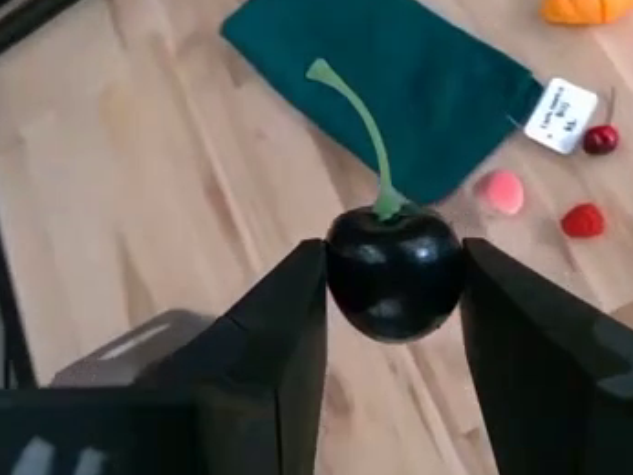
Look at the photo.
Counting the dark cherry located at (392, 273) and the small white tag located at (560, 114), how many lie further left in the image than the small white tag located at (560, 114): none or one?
One
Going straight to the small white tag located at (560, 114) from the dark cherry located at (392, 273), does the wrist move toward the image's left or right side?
Right
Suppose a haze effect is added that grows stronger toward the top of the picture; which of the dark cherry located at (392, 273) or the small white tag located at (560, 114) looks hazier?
The small white tag
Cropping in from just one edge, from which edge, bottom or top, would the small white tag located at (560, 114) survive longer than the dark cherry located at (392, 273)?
Bottom
